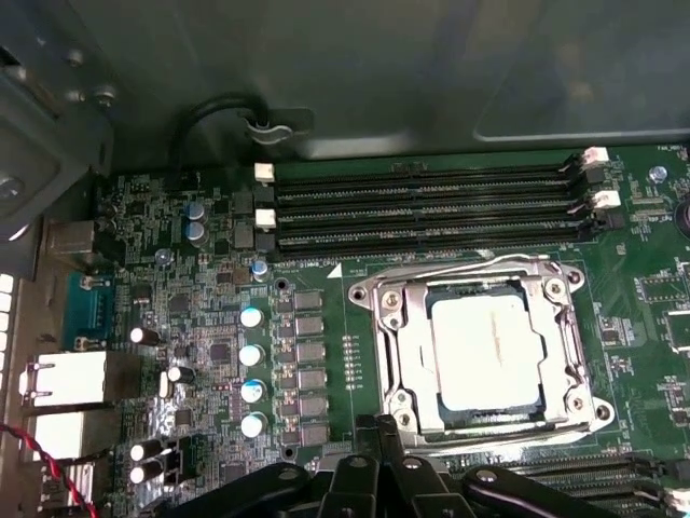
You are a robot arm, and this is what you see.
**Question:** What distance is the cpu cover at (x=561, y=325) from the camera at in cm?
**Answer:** 17.4

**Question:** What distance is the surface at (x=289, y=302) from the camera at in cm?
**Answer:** 17.8

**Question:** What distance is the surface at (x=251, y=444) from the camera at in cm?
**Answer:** 16.4

